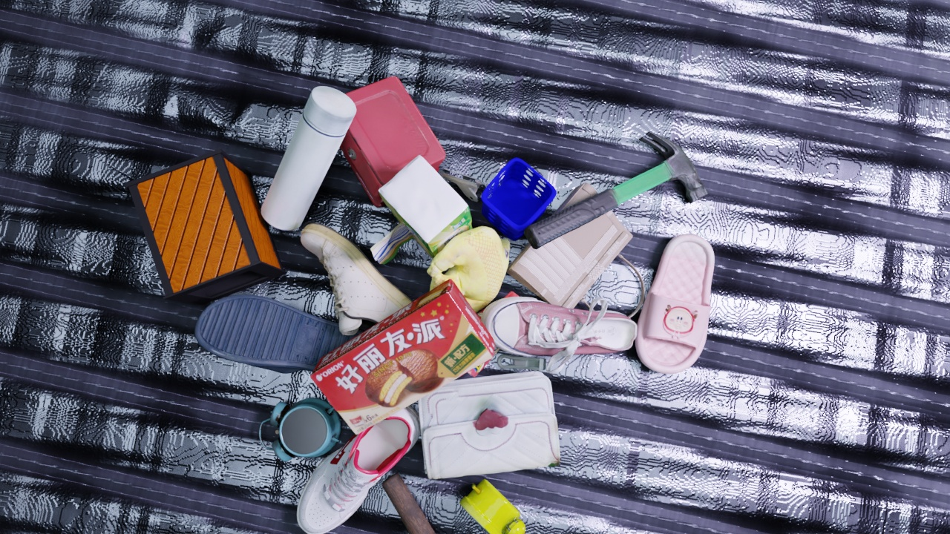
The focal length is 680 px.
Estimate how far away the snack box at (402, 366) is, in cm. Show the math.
Opposite edges: (330, 404), (476, 315)
Actual size across the view ≈ 24.0 cm
Apparent size = √((476 − 330)² + (404 − 315)²) = 171 px
Distance = focal length × actual size / apparent size = 680 × 24.0 / 171 = 95.4 cm
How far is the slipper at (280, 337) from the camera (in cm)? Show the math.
Opposite edges: (203, 310), (341, 344)
Actual size across the view ≈ 21.4 cm
Apparent size = √((341 − 203)² + (344 − 310)²) = 142 px
Distance = focal length × actual size / apparent size = 680 × 21.4 / 142 = 102.5 cm
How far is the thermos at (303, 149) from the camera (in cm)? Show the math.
Opposite edges: (338, 90), (278, 229)
Actual size across the view ≈ 22.0 cm
Apparent size = √((338 − 278)² + (229 − 90)²) = 151 px
Distance = focal length × actual size / apparent size = 680 × 22.0 / 151 = 99.1 cm
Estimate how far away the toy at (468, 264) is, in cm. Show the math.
Opposite edges: (507, 239), (471, 307)
Actual size across the view ≈ 11.3 cm
Apparent size = √((507 − 471)² + (307 − 239)²) = 77 px
Distance = focal length × actual size / apparent size = 680 × 11.3 / 77 = 99.8 cm
